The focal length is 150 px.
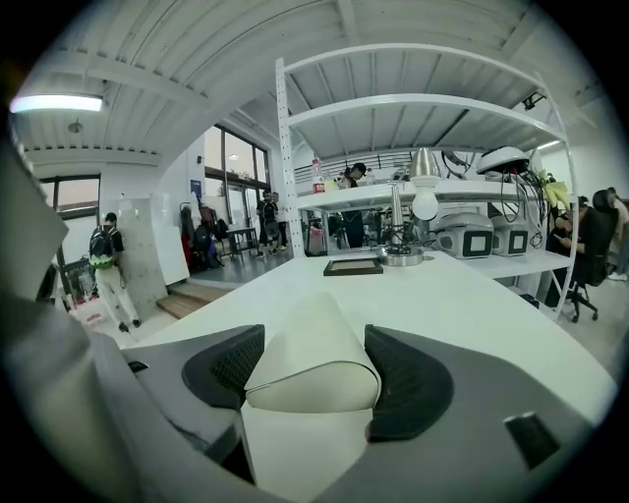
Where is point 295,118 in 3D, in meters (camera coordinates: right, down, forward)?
(-0.088, -0.624, 0.556)

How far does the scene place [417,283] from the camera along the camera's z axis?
0.846ft

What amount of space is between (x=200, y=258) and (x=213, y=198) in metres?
1.825

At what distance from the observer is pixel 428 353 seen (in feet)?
0.139

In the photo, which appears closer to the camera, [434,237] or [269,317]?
[269,317]

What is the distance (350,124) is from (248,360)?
96.5 centimetres

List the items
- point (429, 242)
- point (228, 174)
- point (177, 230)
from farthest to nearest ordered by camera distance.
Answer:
point (228, 174) → point (177, 230) → point (429, 242)

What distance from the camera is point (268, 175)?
5378 millimetres

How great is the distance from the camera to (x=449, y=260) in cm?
34.0

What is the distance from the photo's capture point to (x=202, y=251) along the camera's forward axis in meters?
2.683

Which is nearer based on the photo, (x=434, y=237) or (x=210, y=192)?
(x=434, y=237)

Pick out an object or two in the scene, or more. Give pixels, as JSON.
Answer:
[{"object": "table", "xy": [462, 300]}]

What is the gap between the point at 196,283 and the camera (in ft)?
6.965

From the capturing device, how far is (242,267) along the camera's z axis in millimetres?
2664

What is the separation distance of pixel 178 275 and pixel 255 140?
5177 mm

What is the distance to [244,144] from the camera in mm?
4378

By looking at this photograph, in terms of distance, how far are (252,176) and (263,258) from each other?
341.0 centimetres

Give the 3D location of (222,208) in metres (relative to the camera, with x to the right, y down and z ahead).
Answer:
(-2.648, -1.227, 3.812)
